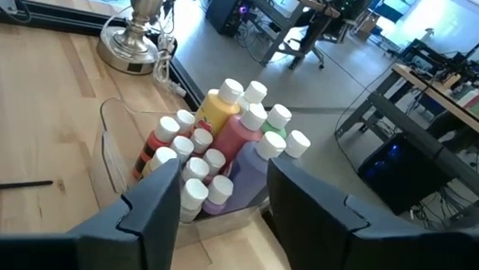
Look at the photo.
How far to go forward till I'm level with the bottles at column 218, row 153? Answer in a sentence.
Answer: Only counting the approach direction, the bottles at column 218, row 153 is forward of the fingertip plane by 24.4 cm.
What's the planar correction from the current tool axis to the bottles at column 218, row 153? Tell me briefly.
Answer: Move 0.8 cm to the right and 11.4 cm down.
